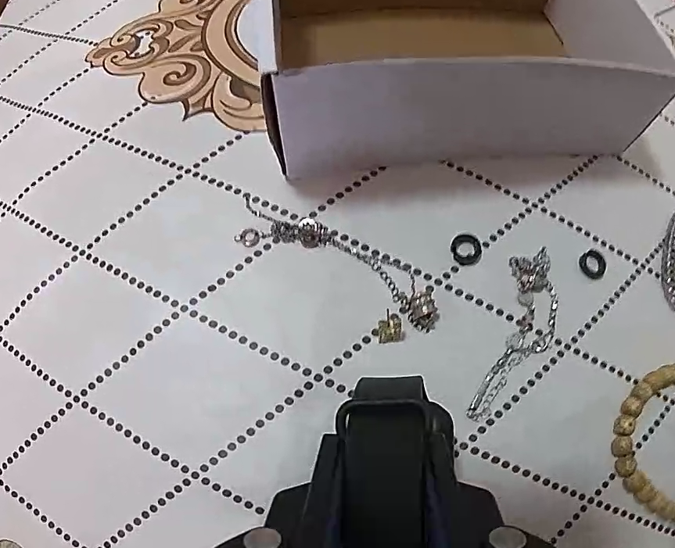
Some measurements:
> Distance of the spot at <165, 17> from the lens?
26.0 cm.
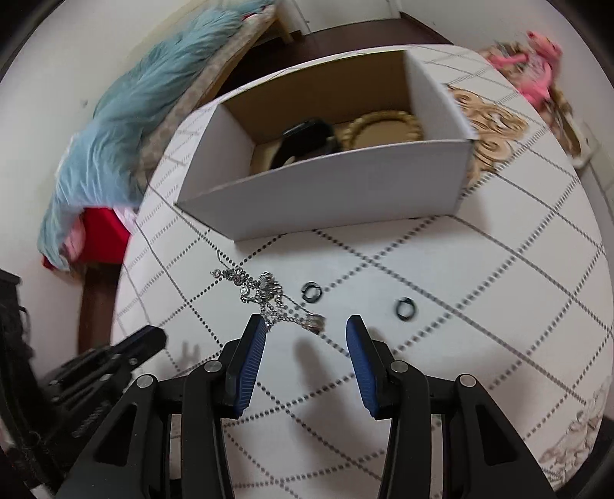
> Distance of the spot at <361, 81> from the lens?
15.3 cm.
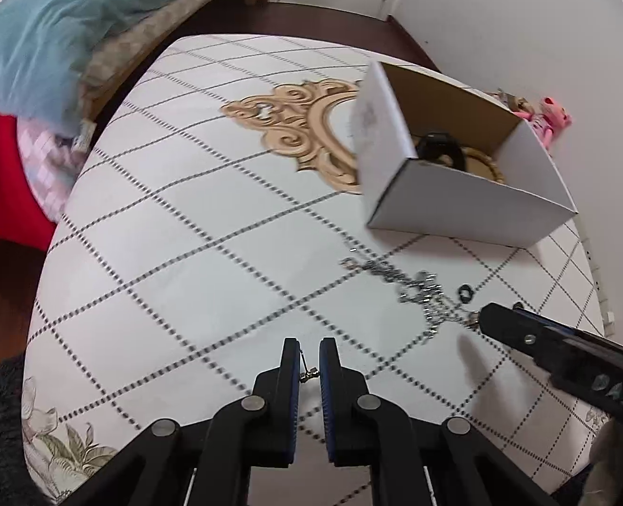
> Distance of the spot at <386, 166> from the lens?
16.1 cm.
